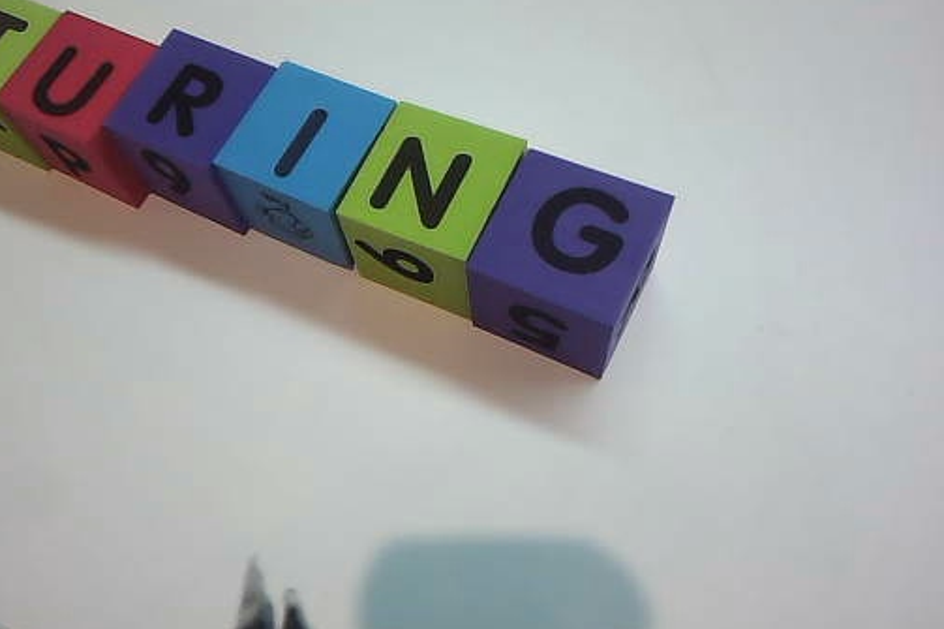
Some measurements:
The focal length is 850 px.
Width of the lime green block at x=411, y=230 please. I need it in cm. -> 4.9 centimeters
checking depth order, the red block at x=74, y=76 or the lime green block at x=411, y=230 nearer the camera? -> the lime green block
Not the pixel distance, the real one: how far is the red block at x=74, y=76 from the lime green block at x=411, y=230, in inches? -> 6.2 inches
